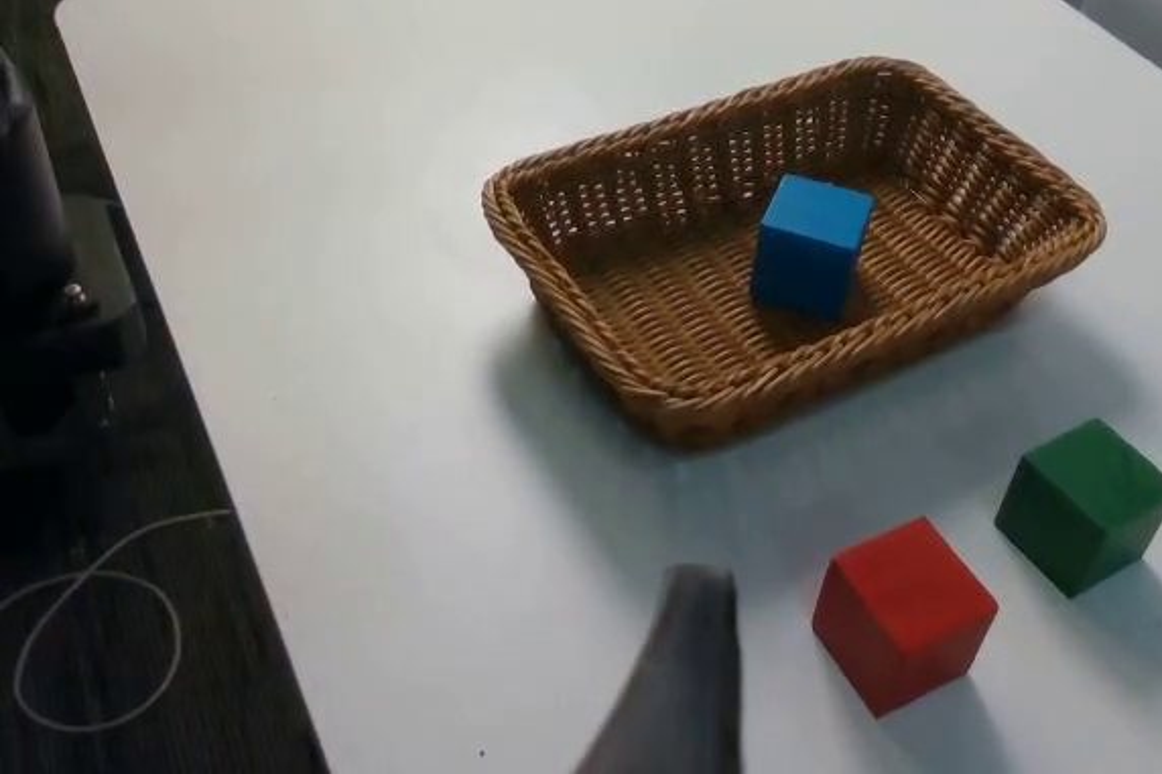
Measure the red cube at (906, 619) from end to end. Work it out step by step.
Physical size ≈ 7.0 cm
Edge pixels: (854, 546), (951, 681)
Size in pixels = √((951 − 854)² + (681 − 546)²) = 166 px
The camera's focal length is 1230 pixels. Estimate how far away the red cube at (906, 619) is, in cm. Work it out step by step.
Depth = focal length × physical size ÷ size in pixels = 1230 × 7.0 ÷ 166 = 51.9 cm
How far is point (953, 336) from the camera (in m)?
0.656
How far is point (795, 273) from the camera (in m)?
0.641
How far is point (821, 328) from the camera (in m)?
0.654
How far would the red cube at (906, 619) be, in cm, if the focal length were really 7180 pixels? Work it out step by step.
Depth = focal length × physical size ÷ size in pixels = 7180 × 7.0 ÷ 166 = 302.8 cm
